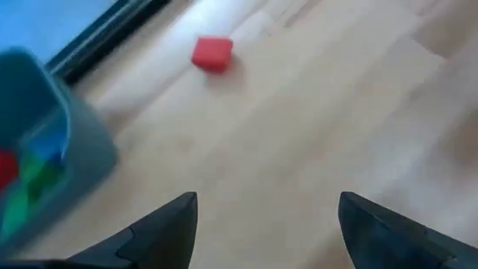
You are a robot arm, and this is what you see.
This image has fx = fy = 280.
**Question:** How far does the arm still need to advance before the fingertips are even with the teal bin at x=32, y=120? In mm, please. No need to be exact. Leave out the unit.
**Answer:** 219

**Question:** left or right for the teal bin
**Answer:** left

